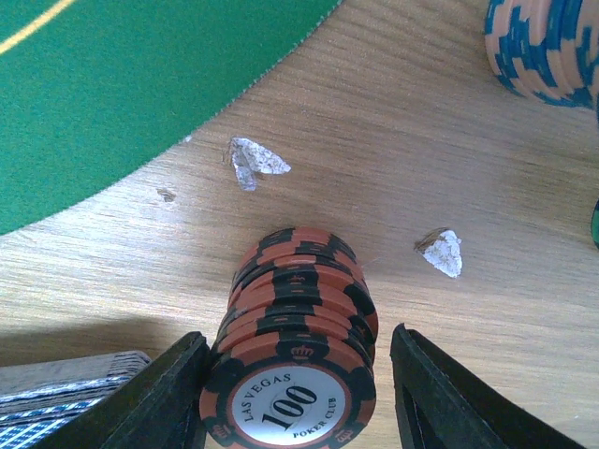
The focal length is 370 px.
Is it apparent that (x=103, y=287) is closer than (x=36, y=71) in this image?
No

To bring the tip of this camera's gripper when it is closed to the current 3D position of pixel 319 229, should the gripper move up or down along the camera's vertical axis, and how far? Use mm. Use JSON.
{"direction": "up", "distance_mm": 32}

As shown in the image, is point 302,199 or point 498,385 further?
point 498,385

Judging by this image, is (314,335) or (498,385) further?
(498,385)

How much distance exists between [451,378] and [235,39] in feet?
0.28

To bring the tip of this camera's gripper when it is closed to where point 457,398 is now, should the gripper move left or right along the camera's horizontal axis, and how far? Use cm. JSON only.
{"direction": "right", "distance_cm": 2.6}

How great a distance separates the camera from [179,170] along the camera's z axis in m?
0.10

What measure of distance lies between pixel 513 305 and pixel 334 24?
10.9 cm

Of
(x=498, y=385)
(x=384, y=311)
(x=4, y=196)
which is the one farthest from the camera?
(x=498, y=385)

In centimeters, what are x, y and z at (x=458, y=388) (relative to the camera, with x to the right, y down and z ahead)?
(2.7, 2.8, 6.2)

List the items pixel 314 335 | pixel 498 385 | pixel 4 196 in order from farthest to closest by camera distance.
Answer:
pixel 498 385, pixel 4 196, pixel 314 335

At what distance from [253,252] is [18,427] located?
0.08 meters

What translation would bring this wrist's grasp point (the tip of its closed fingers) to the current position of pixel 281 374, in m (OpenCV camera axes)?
(-0.005, -0.002, -0.020)

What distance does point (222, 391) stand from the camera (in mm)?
77

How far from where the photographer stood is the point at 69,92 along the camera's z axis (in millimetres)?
86

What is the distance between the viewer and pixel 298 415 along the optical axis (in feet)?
0.26

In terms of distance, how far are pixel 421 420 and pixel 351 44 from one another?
0.292 feet

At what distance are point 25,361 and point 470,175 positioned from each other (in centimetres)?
15.4

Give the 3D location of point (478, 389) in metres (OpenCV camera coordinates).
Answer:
(0.030, 0.028, 0.062)

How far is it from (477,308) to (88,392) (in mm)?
126

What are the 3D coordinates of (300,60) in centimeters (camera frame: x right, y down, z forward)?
(0.0, -4.1, 9.0)

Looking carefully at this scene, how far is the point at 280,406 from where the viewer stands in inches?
3.09

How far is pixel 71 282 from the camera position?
0.11 m

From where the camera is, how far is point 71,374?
10.5cm

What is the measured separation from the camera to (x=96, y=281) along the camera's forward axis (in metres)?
0.11

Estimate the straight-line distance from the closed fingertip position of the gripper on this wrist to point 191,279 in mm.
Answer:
42

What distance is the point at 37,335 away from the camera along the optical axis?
0.12 m
